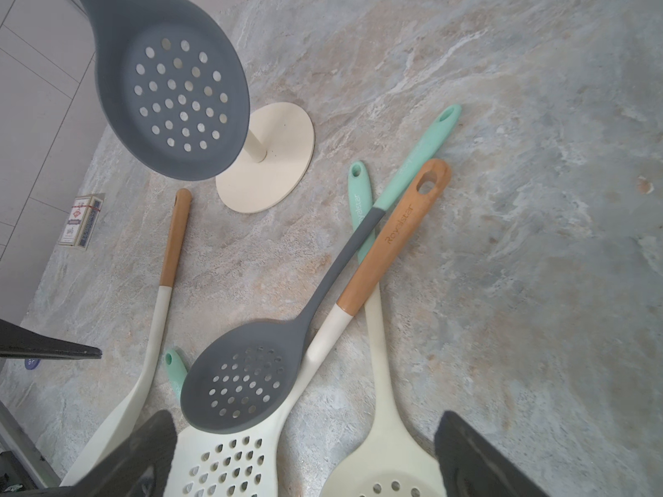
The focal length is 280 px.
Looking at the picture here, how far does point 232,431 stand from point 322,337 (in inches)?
3.79

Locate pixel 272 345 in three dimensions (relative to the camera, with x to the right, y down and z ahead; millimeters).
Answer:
(-57, 86, 256)

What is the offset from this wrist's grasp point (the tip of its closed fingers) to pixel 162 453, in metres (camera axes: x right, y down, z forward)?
(-0.041, 0.001, -0.017)

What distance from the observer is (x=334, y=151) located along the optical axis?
311mm

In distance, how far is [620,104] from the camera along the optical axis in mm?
228

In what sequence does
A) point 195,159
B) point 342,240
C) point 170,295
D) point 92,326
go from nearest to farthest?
point 195,159, point 342,240, point 170,295, point 92,326

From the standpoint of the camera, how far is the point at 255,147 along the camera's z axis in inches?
12.91

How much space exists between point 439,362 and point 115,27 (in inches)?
12.21

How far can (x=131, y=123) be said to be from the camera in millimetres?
204

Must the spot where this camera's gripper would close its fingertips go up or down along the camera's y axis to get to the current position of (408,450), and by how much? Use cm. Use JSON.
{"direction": "down", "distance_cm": 8.1}

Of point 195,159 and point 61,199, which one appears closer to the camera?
point 195,159

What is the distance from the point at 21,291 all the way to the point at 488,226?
0.819 meters

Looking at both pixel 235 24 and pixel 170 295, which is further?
pixel 235 24

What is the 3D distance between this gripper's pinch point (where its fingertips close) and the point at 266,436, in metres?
0.184

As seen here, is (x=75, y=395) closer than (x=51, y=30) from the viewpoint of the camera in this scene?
Yes

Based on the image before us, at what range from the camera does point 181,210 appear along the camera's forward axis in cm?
35.5

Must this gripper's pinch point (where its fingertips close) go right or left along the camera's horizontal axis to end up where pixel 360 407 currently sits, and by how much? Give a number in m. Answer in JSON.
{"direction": "right", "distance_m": 0.031}

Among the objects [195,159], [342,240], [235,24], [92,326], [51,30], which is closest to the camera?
[195,159]

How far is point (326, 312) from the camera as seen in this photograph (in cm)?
25.8

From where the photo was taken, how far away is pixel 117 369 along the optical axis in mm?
332

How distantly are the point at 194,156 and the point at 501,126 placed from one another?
25.7cm

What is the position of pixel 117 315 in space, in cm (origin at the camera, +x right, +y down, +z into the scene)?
(-30.6, 8.9, 36.5)

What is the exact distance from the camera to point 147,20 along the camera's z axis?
180 millimetres

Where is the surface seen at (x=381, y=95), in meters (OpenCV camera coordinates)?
(0.051, -0.150, 0.310)

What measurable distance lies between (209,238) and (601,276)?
1.187 ft

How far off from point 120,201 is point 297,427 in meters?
0.455

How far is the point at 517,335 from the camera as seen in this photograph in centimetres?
20.3
